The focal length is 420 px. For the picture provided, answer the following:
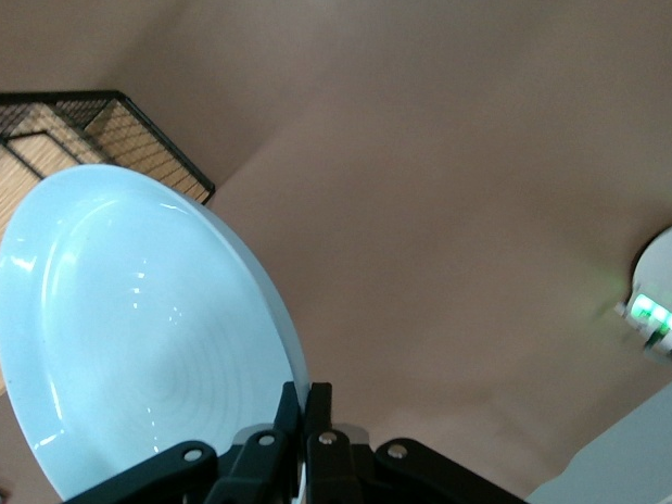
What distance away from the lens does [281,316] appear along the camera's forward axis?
0.14m

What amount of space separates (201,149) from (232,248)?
16.26 inches

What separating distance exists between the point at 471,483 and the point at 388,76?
47.4 cm

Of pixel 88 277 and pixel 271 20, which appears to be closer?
pixel 88 277

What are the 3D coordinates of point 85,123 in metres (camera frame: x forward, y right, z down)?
(0.436, -0.263, -0.135)

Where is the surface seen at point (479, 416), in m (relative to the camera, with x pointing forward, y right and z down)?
(0.698, 0.239, 0.275)

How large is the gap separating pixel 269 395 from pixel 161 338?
0.05m

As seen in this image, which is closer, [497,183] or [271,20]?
[271,20]

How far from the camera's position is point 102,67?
47.2cm

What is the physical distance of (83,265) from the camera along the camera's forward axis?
0.604 feet

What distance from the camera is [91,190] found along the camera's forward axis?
163mm

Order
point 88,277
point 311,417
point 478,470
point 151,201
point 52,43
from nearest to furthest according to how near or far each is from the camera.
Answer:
point 311,417 < point 151,201 < point 88,277 < point 52,43 < point 478,470

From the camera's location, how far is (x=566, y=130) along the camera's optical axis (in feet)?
1.73

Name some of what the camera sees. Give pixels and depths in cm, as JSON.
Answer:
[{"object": "plate", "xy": [137, 336], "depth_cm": 17.6}]

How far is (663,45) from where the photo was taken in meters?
0.49

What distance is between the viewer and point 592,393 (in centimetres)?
69.5

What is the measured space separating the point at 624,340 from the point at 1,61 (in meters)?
0.92

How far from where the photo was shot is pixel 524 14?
473mm
